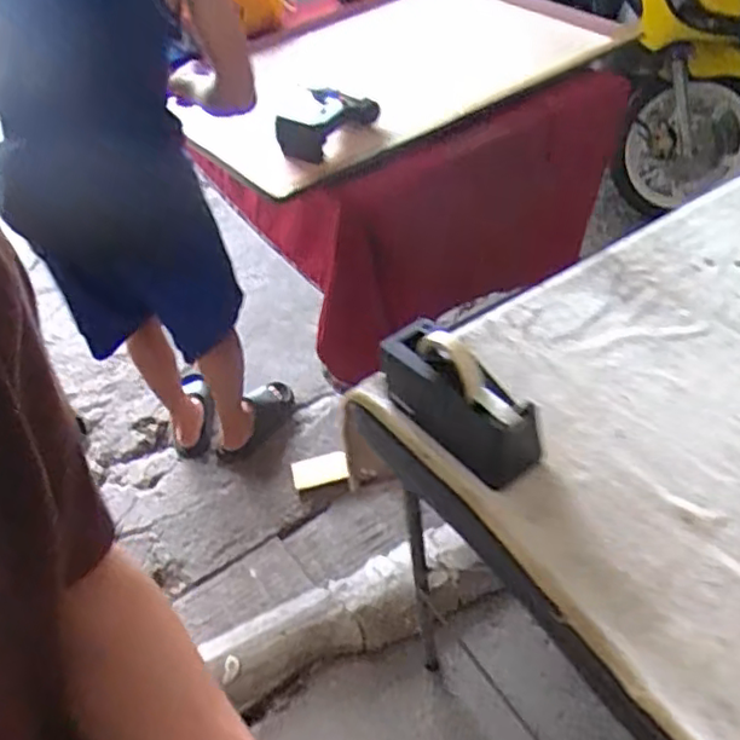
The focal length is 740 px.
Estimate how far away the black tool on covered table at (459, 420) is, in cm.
84.1
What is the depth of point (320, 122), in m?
1.40
